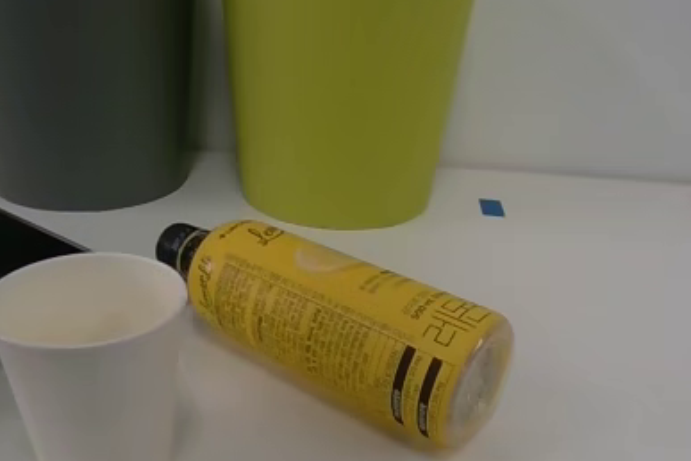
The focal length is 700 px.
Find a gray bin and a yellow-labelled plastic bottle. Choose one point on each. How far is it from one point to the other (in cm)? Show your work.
Gray bin: at (68, 29), depth ≈ 45.8 cm
Yellow-labelled plastic bottle: at (429, 367), depth ≈ 29.0 cm
Gap across the image ≈ 30.1 cm
Depth gap = 45.8 - 29.0 = 16.8 cm
Distance = √(gap across the image² + depth gap²) = √(30.1² + 16.8²) = 34.5 cm
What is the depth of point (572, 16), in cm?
61.5
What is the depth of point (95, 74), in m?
0.48
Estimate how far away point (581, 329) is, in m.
0.43
